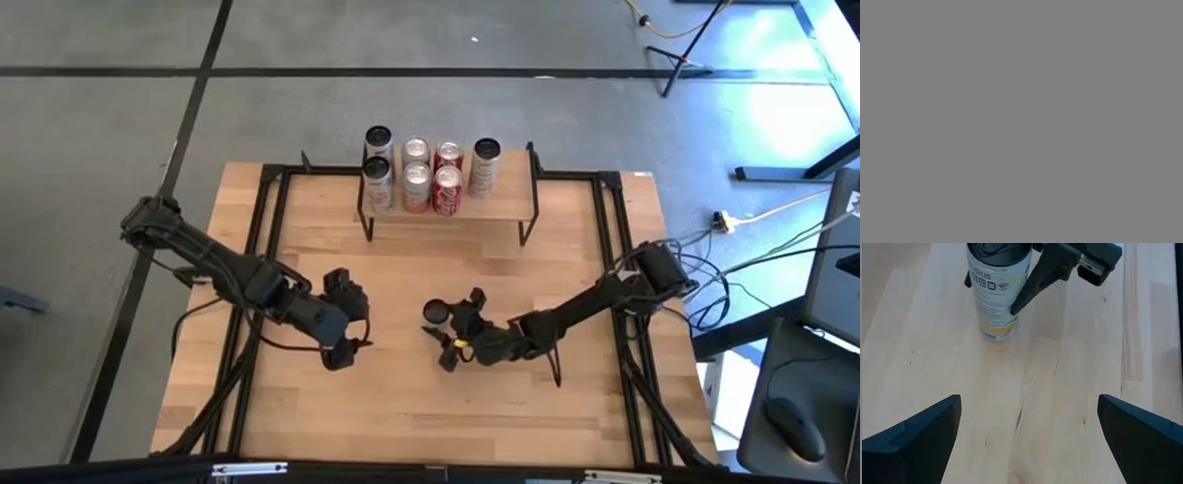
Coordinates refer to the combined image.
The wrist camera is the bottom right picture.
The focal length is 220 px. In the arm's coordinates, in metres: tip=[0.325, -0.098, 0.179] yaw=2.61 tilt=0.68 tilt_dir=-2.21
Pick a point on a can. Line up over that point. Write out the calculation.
Can: at (995, 290)
Spot straight below the gripper: (1003, 425)
Gap right in the image ≈ -0.015 m
Gap up in the image ≈ 0.115 m
Image right, in the arm's axes = (cos(yaw), sin(yaw)) = (cos(2.61), sin(2.61)) = (-0.862, 0.507)
Image up, in the arm's axes = (-sin(yaw), cos(yaw)) = (-0.507, -0.862)
Move = gap right * image right + gap up * image up = -0.015 * (-0.862, 0.507) + 0.115 * (-0.507, -0.862) = (-0.045, -0.107) m
New position = tip + move = (0.325, -0.098) + (-0.045, -0.107) = (0.280, -0.205) m
Length of the move = sqrt((-0.045)^2 + (-0.107)^2) = 0.116 m
Already lined up (within 0.02 m)? 0.116 >= 0.02, so no
